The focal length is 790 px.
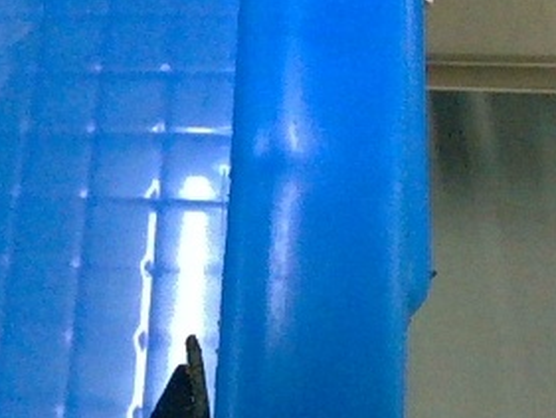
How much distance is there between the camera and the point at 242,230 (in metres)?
0.071

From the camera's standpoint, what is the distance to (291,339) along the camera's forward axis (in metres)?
0.068

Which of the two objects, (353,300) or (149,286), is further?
(149,286)

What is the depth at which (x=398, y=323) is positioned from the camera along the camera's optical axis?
0.229 ft

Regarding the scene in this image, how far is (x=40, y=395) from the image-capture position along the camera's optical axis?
8.59 inches

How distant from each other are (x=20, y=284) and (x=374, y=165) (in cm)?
17.6

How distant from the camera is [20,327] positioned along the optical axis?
0.222 metres

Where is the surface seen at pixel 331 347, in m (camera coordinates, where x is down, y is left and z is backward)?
(0.012, -0.004, -0.068)

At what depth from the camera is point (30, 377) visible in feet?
0.718

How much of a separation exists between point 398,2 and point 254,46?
0.048 feet

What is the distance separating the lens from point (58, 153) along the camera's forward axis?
237 millimetres

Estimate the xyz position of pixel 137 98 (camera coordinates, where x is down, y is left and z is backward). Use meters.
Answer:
(-0.035, 0.044, -0.244)

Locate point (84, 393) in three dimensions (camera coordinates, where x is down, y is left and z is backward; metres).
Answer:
(0.052, 0.055, -0.219)

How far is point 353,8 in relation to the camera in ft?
0.250

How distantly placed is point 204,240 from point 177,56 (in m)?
0.060

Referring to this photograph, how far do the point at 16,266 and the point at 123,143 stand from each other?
49mm

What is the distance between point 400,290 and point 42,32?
209mm

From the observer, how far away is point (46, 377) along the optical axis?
0.219 metres

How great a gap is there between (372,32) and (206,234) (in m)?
0.169

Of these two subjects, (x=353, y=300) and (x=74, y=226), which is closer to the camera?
(x=353, y=300)
